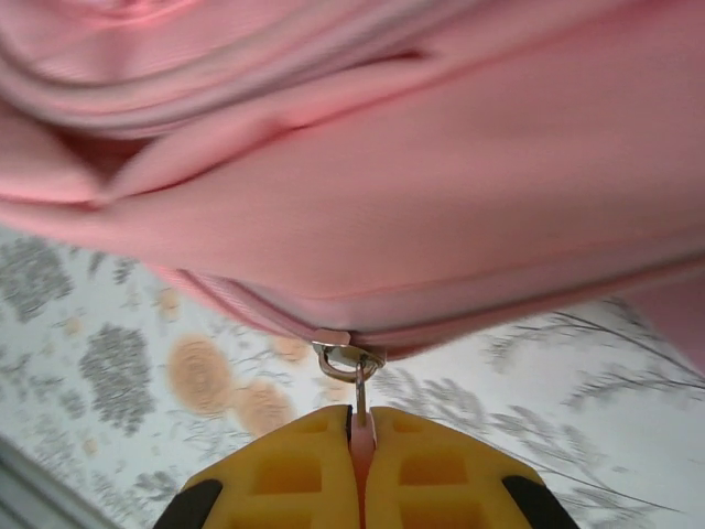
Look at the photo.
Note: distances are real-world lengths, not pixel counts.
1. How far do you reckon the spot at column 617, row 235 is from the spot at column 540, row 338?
About 2.1 inches
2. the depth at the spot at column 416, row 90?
About 4.4 inches
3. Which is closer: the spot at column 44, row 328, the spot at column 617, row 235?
The spot at column 617, row 235
